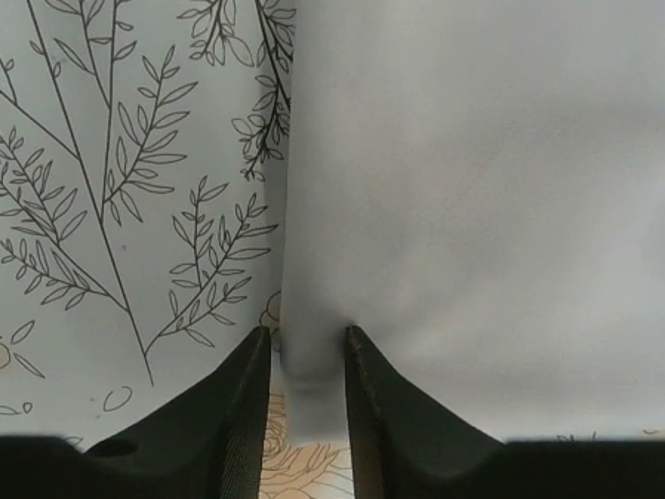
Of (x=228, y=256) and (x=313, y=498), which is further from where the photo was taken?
(x=313, y=498)

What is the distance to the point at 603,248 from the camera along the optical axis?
14.5cm

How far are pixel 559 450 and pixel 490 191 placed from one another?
10.8cm

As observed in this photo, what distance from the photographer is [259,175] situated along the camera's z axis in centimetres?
13.1

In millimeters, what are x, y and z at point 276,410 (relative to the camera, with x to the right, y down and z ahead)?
(-16, 45, 162)

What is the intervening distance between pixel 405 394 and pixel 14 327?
0.339 feet

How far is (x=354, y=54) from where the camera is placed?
121 millimetres

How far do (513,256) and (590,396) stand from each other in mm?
53

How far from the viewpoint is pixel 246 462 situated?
3.82 inches

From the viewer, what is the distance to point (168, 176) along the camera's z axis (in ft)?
0.425

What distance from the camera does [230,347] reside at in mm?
151

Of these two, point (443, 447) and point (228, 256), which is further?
point (228, 256)

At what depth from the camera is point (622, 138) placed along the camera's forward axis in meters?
0.133

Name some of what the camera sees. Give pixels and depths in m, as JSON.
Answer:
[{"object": "white shirt", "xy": [533, 154], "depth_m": 0.133}]

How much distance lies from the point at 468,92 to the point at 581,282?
5.8 centimetres

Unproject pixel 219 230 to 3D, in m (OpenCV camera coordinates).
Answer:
(-0.027, -0.004, 0.136)

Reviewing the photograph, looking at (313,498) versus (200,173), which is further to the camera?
(313,498)

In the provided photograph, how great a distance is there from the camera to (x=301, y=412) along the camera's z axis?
0.161 m
